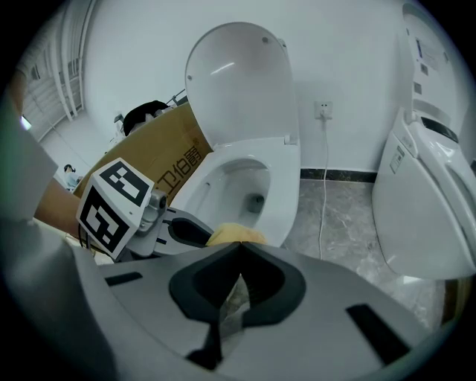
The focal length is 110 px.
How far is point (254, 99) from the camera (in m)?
0.282
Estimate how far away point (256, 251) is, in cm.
8.3
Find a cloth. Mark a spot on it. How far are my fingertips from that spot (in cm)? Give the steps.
Where the fingertips would meet: pixel (233, 240), depth ~ 10.7 cm
Cloth: pixel (233, 234), depth ~ 15.8 cm
Ahead = object depth - fingertip depth = 15.8 - 10.7 = 5.1 cm
Right of the fingertips ~ -0.3 cm
Down from the fingertips ~ 1.5 cm
Straight-line distance = sqrt(ahead**2 + right**2 + down**2) = sqrt(5.1**2 + (-0.3)**2 + 1.5**2) = 5.3 cm
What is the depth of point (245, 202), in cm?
52.0
